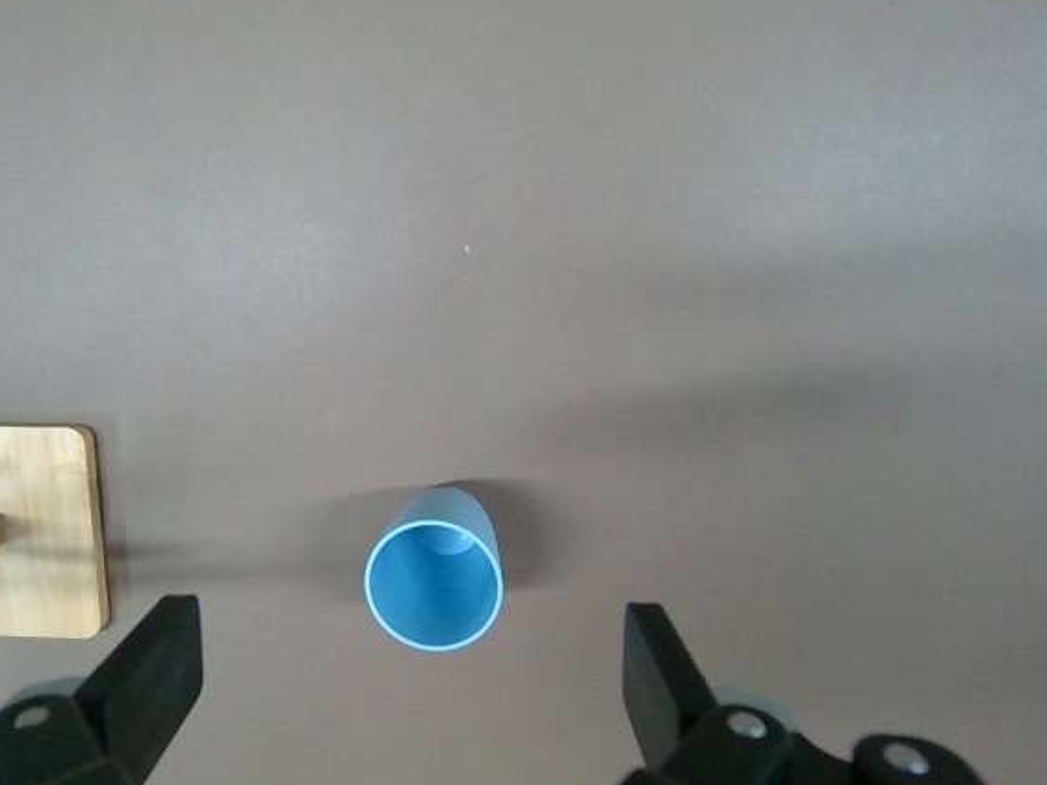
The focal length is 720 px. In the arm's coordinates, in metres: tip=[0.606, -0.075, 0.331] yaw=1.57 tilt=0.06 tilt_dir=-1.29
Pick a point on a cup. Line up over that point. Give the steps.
Cup: at (435, 570)
Where the gripper would land: (472, 408)
Error right in the picture ≈ -0.027 m
Error up in the picture ≈ -0.110 m
Picture right, in the arm's axes = (cos(yaw), sin(yaw)) = (cos(1.57), sin(1.57)) = (0.001, 1.000)
Picture up, in the arm's axes = (-sin(yaw), cos(yaw)) = (-1.000, 0.001)
Move = error right × picture right + error up × picture up = -0.027 × (0.001, 1.000) + (-0.110) × (-1.000, 0.001) = (0.110, -0.027) m
New position = tip + move = (0.606, -0.075) + (0.110, -0.027) = (0.716, -0.102) m
Length of the move = √(0.110² + (-0.027)²) = 0.113 m
Lined up before moving (within 0.02 m)? 0.113 ≥ 0.02, so no
